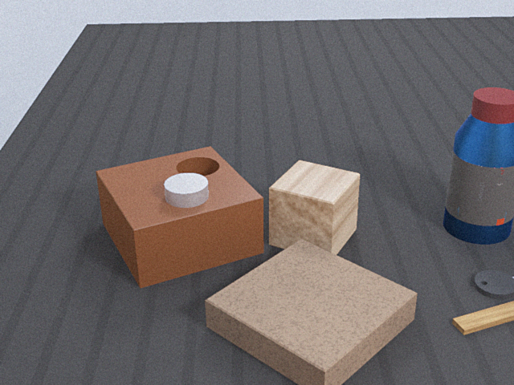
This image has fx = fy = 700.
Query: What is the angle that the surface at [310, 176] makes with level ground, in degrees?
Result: Approx. 0°.
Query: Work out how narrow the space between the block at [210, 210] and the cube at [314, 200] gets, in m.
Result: Approx. 0.007 m.
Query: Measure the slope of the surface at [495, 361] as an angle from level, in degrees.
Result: Approx. 0°.
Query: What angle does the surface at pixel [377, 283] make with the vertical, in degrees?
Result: Approx. 90°.
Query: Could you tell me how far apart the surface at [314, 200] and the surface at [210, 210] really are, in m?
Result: Approx. 0.065 m.
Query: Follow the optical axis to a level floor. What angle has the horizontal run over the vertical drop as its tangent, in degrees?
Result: Approx. 61°.
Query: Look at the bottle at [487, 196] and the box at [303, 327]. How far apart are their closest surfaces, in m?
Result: Approx. 0.095 m.
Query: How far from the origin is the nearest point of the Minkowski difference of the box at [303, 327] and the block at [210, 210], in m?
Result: Approx. 0.027 m.
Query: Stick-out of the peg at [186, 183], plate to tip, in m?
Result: Approx. 0.010 m.
